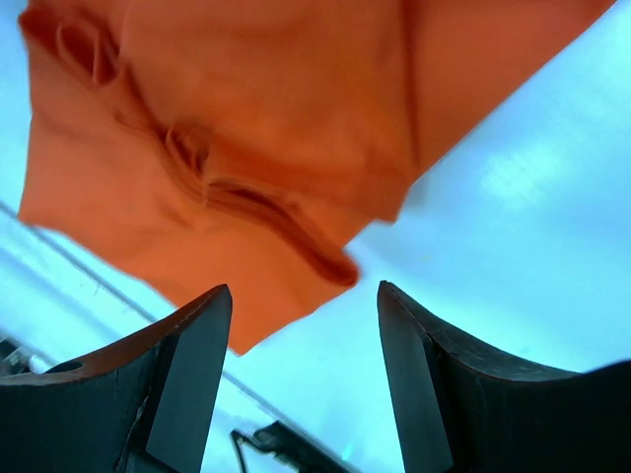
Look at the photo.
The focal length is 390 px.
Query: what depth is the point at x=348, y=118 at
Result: It's 6.5 inches away.
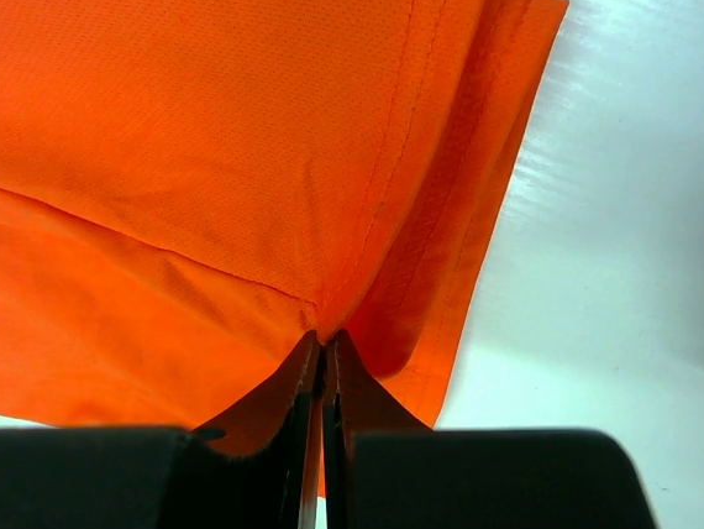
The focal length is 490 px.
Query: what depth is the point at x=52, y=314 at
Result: It's 9.1 inches away.
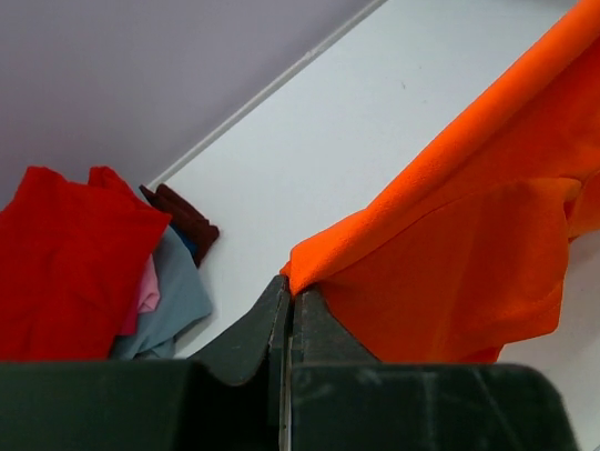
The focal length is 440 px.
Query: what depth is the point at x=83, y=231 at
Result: It's 22.3 inches away.
